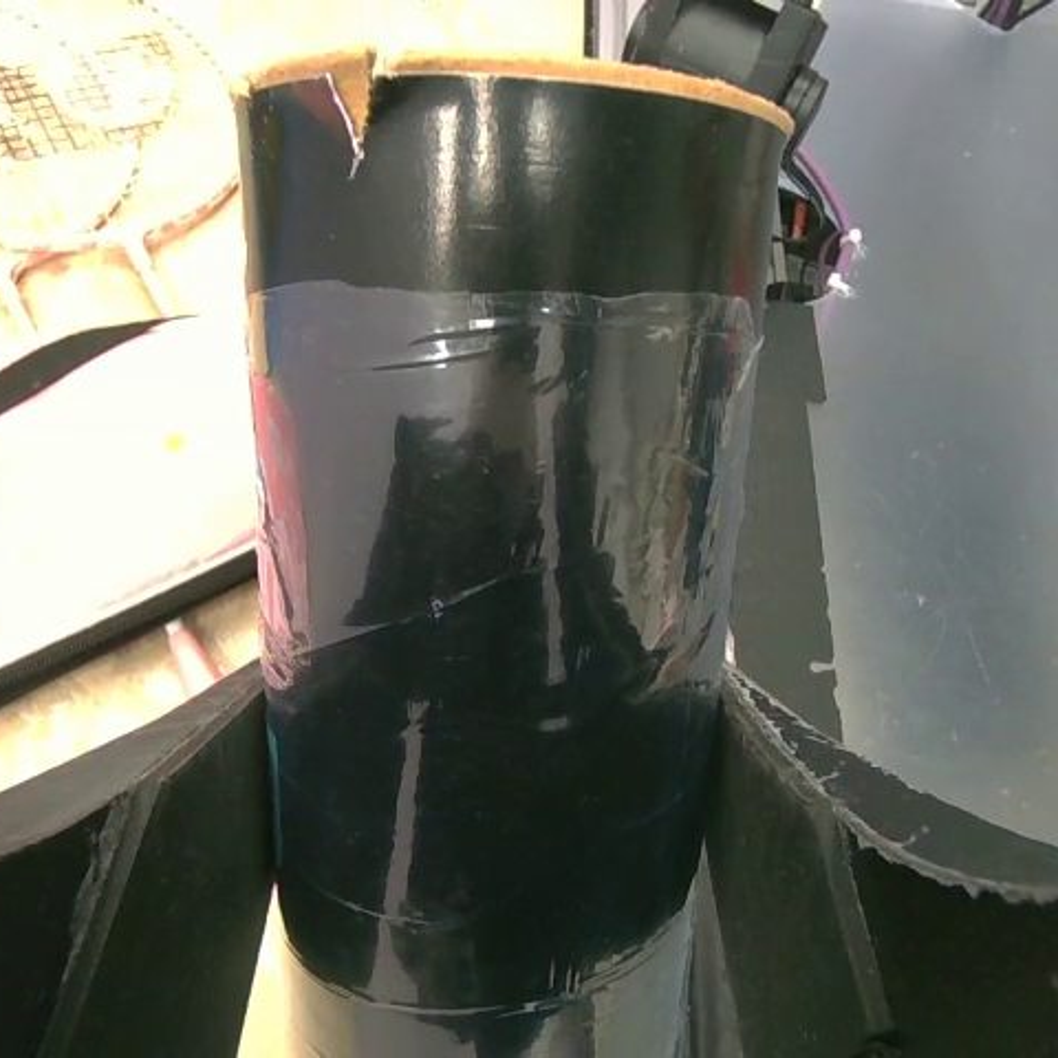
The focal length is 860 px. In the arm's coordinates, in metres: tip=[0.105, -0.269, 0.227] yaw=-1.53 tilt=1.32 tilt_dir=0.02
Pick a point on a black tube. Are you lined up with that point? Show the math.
Black tube: at (510, 254)
Spot straight below the gripper: (497, 678)
Error right in the picture ≈ -0.003 m
Error up in the picture ≈ 0.013 m
Picture right, in the arm's axes = (cos(yaw), sin(yaw)) = (cos(-1.53), sin(-1.53)) = (0.041, -0.999)
Picture up, in the arm's axes = (-sin(yaw), cos(yaw)) = (0.999, 0.041)
Move = error right × picture right + error up × picture up = -0.003 × (0.041, -0.999) + 0.013 × (0.999, 0.041) = (0.013, 0.004) m
Target = tip + move = (0.105, -0.269) + (0.013, 0.004) = (0.118, -0.265) m
Distance to move = √(0.013² + 0.004²) = 0.014 m
Lined up (within 0.02 m)? 0.014 < 0.02, so yes
